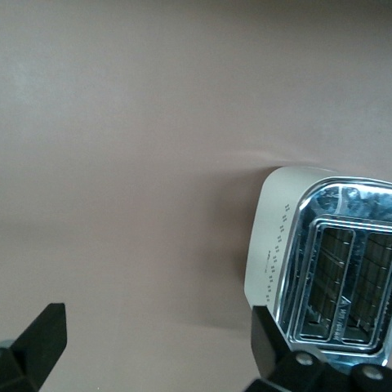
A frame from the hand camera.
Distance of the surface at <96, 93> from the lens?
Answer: Around 48.1 centimeters
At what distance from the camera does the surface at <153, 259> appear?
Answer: Around 53.3 centimeters
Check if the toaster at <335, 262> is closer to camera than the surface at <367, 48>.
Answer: Yep
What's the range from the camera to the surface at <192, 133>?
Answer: Around 50.1 centimeters
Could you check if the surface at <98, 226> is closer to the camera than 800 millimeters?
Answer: Yep
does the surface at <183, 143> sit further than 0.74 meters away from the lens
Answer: Nope
